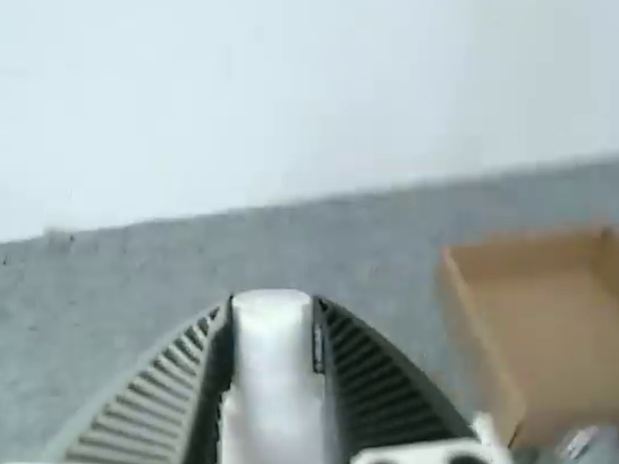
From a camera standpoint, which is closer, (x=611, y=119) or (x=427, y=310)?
(x=427, y=310)

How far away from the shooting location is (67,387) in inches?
15.13

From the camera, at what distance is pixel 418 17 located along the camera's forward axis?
0.474 meters

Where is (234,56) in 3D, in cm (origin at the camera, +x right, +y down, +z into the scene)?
(-7.0, -16.2, 47.0)

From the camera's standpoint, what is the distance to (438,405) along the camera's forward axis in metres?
0.089

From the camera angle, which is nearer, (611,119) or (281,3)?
(281,3)

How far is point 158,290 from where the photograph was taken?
1.476 feet

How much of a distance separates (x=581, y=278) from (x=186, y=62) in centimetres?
40.4

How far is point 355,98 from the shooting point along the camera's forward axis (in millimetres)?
511

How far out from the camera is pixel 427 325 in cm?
42.0

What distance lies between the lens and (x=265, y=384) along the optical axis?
12.7cm

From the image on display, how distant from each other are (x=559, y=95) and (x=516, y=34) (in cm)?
9.7

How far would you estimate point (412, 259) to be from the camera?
18.79 inches

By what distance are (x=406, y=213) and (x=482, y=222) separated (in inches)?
2.98

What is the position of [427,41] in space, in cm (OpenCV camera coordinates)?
(11.2, -18.1, 48.8)

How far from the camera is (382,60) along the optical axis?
491 mm

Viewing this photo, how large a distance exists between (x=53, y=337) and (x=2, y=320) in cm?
6.2

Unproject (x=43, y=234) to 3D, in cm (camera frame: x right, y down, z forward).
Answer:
(-28.7, 0.2, 54.9)

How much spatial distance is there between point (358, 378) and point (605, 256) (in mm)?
424

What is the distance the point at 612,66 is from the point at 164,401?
1.987 feet

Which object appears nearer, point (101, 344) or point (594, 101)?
point (101, 344)
